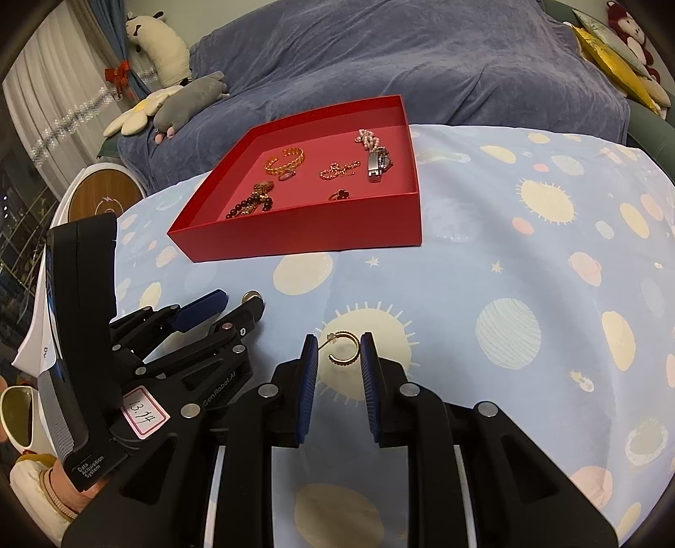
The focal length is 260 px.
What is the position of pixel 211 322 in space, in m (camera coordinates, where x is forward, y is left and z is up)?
(0.200, 0.108, -0.041)

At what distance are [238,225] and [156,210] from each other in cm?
34.5

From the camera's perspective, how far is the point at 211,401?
0.313ft

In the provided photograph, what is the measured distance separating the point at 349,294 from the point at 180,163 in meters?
1.096

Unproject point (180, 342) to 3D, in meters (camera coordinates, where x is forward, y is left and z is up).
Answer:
(0.196, 0.140, -0.061)

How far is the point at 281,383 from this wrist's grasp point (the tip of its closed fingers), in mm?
47

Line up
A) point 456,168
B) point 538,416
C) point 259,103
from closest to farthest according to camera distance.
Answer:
1. point 538,416
2. point 456,168
3. point 259,103

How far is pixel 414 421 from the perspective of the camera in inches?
2.61

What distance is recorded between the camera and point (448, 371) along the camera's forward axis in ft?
0.437

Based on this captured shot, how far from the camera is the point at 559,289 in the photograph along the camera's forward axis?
0.135 metres

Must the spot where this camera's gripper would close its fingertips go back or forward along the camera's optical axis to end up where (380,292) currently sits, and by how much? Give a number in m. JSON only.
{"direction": "forward", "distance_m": 0.048}

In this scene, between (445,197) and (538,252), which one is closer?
(538,252)

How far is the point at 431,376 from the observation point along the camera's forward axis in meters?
0.135

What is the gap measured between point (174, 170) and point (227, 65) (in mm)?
723

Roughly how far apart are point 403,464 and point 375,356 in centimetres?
7.0

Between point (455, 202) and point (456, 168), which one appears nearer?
point (455, 202)

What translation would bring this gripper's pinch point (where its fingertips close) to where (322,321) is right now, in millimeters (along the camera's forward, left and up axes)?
(47, 12, 4)

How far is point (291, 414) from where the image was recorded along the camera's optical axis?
72 mm

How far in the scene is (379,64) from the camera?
25.68 inches

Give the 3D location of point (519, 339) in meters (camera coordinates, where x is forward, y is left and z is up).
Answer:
(0.129, -0.113, -0.041)

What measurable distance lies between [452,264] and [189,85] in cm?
141.4

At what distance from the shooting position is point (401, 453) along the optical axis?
112 mm

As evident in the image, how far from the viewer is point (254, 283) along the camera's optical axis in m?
0.214

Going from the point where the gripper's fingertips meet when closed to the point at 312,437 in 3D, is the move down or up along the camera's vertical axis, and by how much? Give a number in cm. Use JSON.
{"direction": "down", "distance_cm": 5.9}

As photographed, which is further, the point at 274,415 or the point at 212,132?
the point at 212,132

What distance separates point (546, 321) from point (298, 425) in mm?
161

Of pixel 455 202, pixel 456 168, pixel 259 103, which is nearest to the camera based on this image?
pixel 455 202
